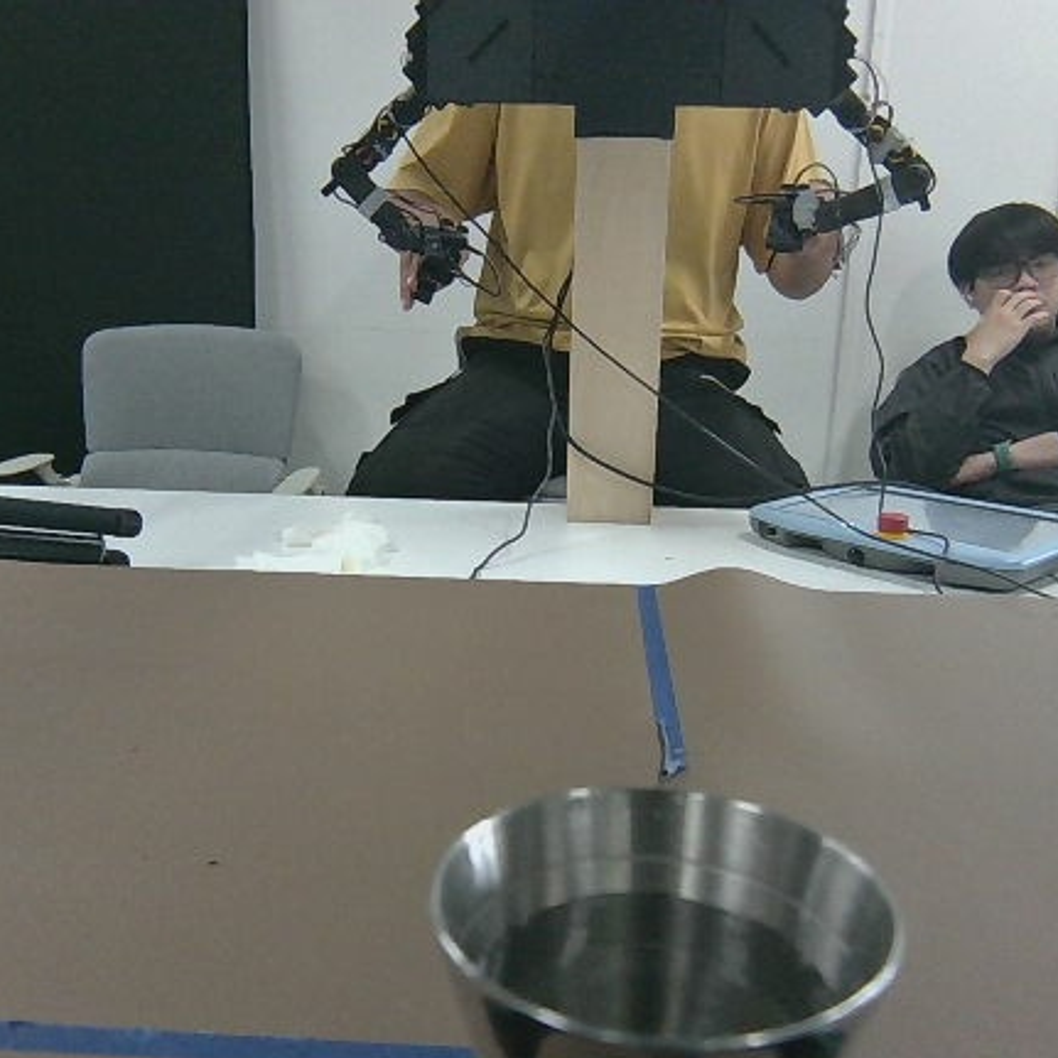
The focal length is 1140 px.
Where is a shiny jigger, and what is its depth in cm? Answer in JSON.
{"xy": [666, 956], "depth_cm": 13.2}
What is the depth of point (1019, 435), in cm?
202.0
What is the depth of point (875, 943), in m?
0.116
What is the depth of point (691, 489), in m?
1.470
